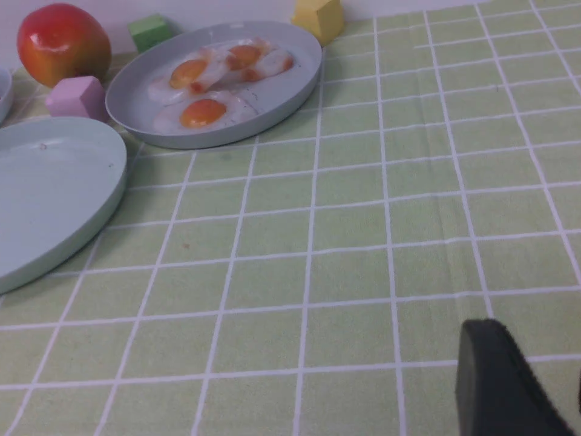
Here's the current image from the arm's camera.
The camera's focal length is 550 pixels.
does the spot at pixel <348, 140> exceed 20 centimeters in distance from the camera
Yes
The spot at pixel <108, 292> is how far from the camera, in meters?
0.337 meters
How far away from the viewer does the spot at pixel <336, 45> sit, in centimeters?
51.4 centimeters
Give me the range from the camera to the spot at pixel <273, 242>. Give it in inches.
13.4 inches
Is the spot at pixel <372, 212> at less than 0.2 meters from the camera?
No
